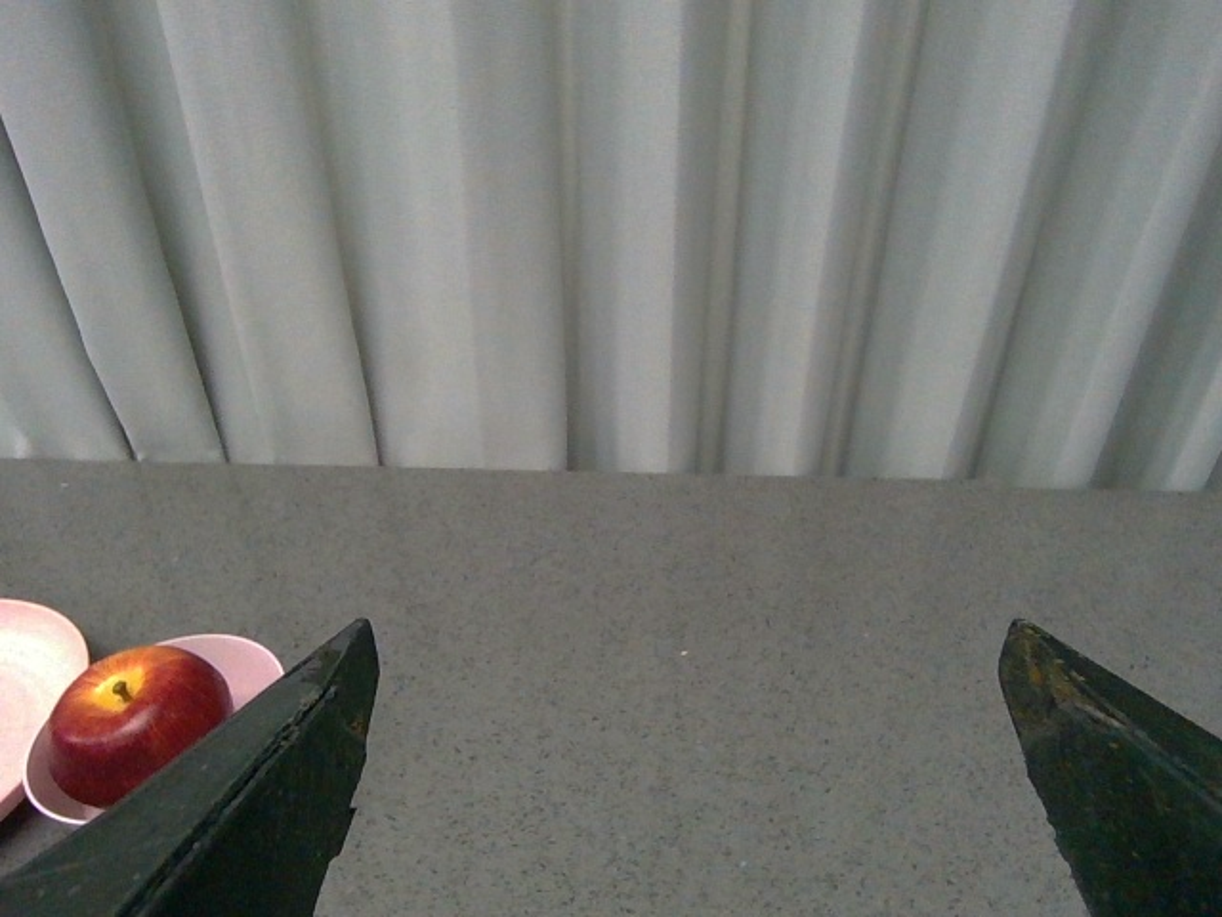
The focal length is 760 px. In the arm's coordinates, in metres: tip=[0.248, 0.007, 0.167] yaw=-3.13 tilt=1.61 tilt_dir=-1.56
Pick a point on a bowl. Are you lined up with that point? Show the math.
Bowl: pixel (239, 661)
Going straight down, the gripper lands: below the picture
Error right in the picture ≈ -0.227 m
Error up in the picture ≈ 0.256 m
Picture right, in the arm's axes = (cos(yaw), sin(yaw)) = (cos(-3.13), sin(-3.13)) = (-1.000, -0.012)
Picture up, in the arm's axes = (-sin(yaw), cos(yaw)) = (0.012, -1.000)
Move = error right × picture right + error up × picture up = -0.227 × (-1.000, -0.012) + 0.256 × (0.012, -1.000) = (0.230, -0.253) m
Target = tip + move = (0.248, 0.007) + (0.230, -0.253) = (0.478, -0.246) m
Length of the move = √(0.230² + (-0.253)²) = 0.342 m
Lined up (within 0.02 m)? 0.342 ≥ 0.02, so no
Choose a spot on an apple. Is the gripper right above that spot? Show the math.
Apple: pixel (134, 719)
Going straight down, the gripper lands: below the picture
Error right in the picture ≈ -0.234 m
Error up in the picture ≈ 0.177 m
Picture right, in the arm's axes = (cos(yaw), sin(yaw)) = (cos(-3.13), sin(-3.13)) = (-1.000, -0.012)
Picture up, in the arm's axes = (-sin(yaw), cos(yaw)) = (0.012, -1.000)
Move = error right × picture right + error up × picture up = -0.234 × (-1.000, -0.012) + 0.177 × (0.012, -1.000) = (0.236, -0.174) m
Target = tip + move = (0.248, 0.007) + (0.236, -0.174) = (0.484, -0.167) m
Length of the move = √(0.236² + (-0.174)²) = 0.293 m
Lined up (within 0.02 m)? 0.293 ≥ 0.02, so no
